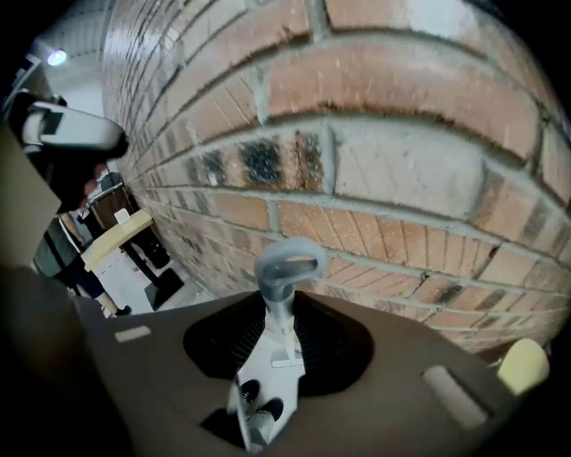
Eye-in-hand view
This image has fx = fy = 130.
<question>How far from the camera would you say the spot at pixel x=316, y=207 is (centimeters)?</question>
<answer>About 12.4 cm</answer>
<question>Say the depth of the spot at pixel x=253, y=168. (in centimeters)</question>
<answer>About 13.1 cm</answer>
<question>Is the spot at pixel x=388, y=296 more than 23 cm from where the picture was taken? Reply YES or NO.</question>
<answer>NO</answer>
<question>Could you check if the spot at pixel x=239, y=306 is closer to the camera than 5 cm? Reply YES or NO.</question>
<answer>NO</answer>
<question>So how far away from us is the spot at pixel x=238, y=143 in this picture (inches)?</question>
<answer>About 4.8 in</answer>
